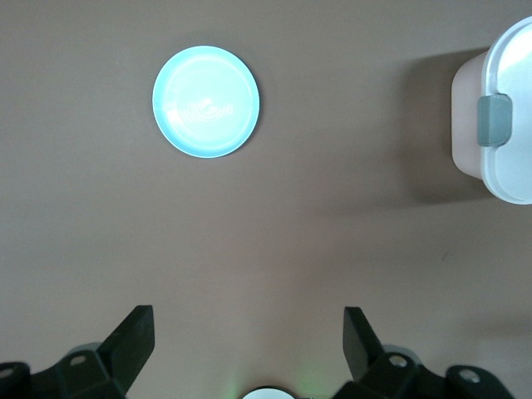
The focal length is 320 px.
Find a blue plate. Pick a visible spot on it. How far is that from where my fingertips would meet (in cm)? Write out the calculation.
Where the fingertips would meet: at (248, 324), depth ≈ 16.4 cm
Blue plate: at (205, 91), depth ≈ 55.8 cm
Forward = object depth - fingertip depth = 55.8 - 16.4 = 39.4 cm
Right of the fingertips ≈ -9.9 cm
Down from the fingertips ≈ -25.6 cm
Total distance = √(forward² + right² + down²) = √(39.4² + (-9.9)² + (-25.6)²) = 48.0 cm
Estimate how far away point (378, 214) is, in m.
0.603
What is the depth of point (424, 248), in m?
0.615
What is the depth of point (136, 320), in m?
0.133
